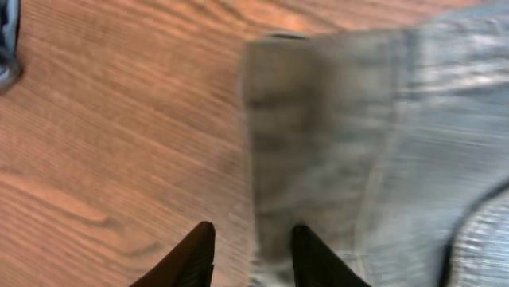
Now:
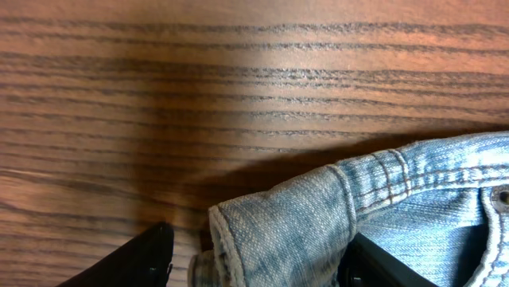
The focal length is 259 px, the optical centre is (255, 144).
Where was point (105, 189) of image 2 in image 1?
[302, 11]
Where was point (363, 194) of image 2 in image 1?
moved
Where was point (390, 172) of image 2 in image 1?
moved
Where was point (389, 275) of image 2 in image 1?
on the gripper
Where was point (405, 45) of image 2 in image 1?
out of view
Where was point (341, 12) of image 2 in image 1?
out of view
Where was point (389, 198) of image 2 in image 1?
moved
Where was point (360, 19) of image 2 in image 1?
out of view
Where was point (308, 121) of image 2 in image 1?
out of view
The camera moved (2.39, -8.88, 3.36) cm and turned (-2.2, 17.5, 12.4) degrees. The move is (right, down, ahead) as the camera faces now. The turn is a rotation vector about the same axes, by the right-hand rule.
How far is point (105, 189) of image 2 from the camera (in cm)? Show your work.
In image 1: (302, 11)
Lens distortion: small
Corrected for the turn = (302, 11) rotated by (2.2, -17.5, -12.4) degrees = (191, -2)
Shift in y = -2 − 189 = -191 px
Pixels from centre = -2 − 144 = -146 px
Depth = (focal length × move down − pixels from centre × move ahead) ÷ shift = (259 × (-8.88) − (-146) × 3.36) ÷ (-191) = (-2299.92 − (-490.56)) ÷ (-191) = -1809.36 ÷ (-191) = 9.5 cm
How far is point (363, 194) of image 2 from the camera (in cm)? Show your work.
In image 1: it moved, so can't triangulate
Depth by eye ≈ 9.1 cm
